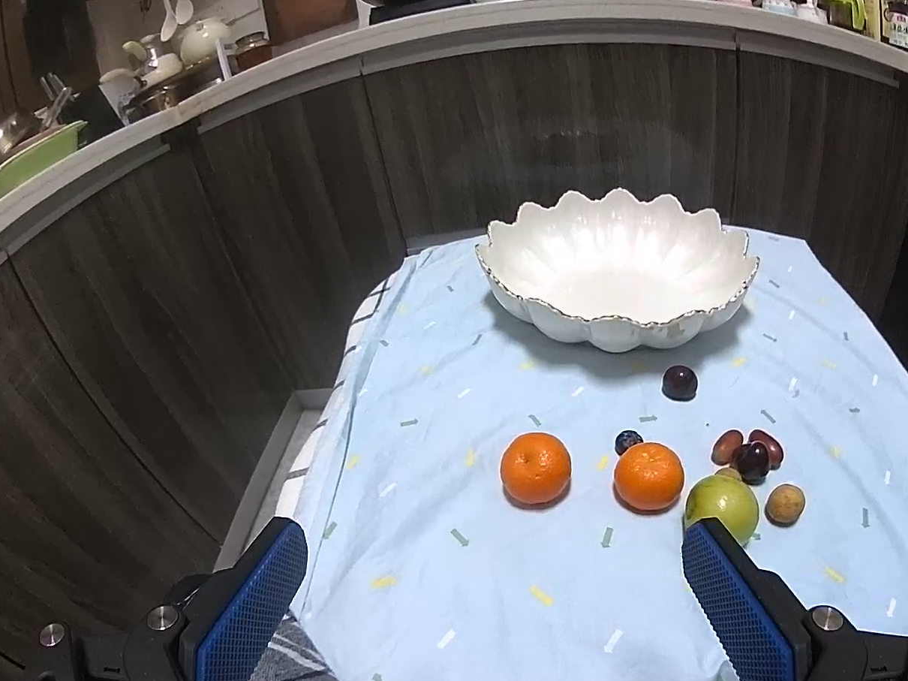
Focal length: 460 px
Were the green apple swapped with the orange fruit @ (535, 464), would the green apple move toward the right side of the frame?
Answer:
no
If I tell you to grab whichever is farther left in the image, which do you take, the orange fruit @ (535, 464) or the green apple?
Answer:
the orange fruit
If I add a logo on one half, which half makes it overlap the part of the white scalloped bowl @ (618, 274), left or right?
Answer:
right
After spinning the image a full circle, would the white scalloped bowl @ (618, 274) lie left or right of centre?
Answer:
right
